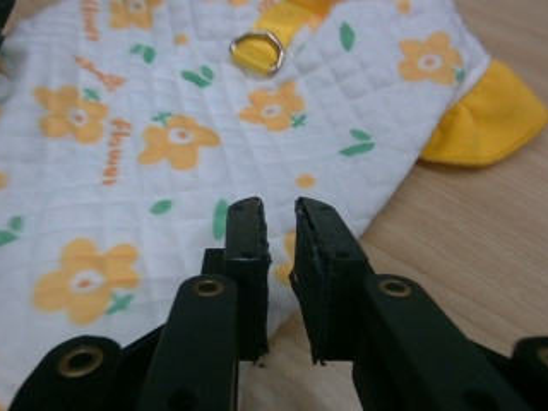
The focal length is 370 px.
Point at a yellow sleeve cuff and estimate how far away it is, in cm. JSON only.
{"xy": [497, 117], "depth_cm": 15.1}
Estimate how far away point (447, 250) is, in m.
0.13
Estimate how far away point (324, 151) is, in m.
0.13
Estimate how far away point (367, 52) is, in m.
0.15
